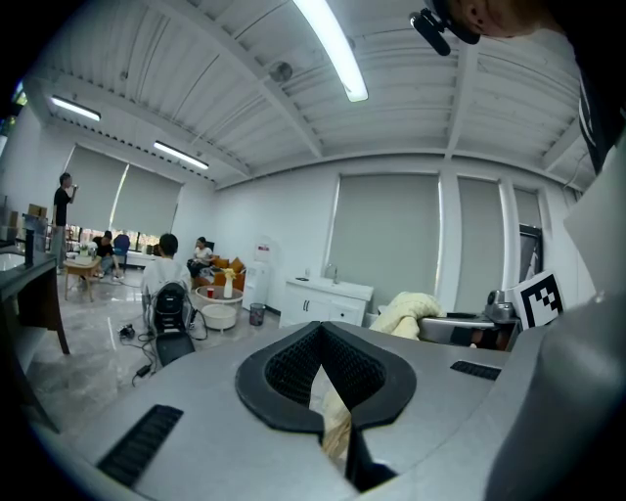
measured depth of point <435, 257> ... 5.2 feet
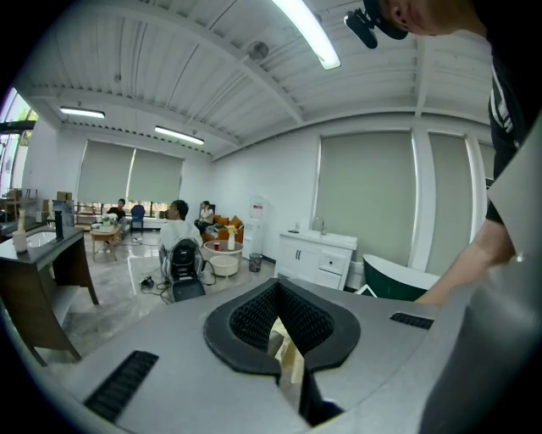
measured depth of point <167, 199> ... 11.1 feet
